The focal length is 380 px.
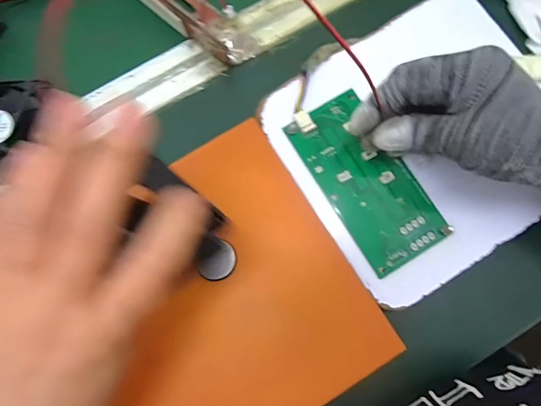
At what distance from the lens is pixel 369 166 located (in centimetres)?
28.7

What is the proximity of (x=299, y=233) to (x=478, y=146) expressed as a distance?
12.9 centimetres

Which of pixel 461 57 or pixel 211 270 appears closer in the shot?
pixel 461 57

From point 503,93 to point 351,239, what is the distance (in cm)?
13.2

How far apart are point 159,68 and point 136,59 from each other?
0.323ft

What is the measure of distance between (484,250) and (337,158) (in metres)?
0.127

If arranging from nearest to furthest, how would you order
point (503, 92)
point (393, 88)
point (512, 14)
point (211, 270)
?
1. point (503, 92)
2. point (393, 88)
3. point (211, 270)
4. point (512, 14)

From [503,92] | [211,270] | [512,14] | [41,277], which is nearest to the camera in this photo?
[41,277]

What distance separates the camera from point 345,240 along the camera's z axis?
0.913 ft

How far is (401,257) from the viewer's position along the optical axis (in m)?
0.274

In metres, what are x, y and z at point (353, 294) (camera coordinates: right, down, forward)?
(0.060, 0.066, 0.270)

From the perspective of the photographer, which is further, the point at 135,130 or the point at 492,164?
the point at 492,164

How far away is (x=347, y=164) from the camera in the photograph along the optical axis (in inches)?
11.33

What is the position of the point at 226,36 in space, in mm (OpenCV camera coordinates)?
(-38, -144, 328)

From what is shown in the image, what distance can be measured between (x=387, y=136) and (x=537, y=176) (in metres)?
0.087

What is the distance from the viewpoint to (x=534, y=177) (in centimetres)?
21.9

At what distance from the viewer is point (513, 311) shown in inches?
12.47

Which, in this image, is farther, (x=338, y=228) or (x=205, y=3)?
(x=205, y=3)

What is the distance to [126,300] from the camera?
0.153 m

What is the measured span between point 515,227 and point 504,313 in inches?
3.45

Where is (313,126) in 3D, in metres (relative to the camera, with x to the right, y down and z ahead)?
(0.033, -0.059, 0.290)

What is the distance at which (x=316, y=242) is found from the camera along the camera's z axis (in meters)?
0.279

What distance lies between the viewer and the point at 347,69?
30.1cm
